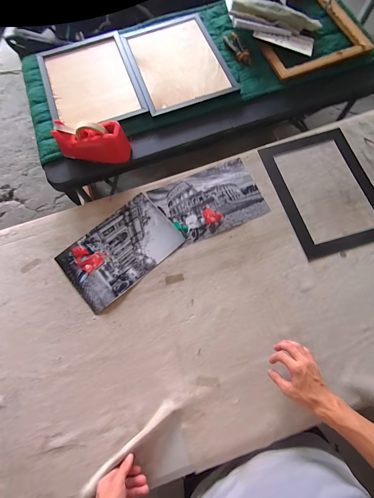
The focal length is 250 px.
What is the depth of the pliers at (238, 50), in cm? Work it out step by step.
Opposite edges: (225, 35), (247, 64)
Real size across the view: about 13.3 cm
Size in pixels = sqrt((247 - 225)^2 + (64 - 35)^2) = 36 px
Distance from the camera = focal length * real size / size in pixels = 250 * 13.3 / 36 = 92.4 cm
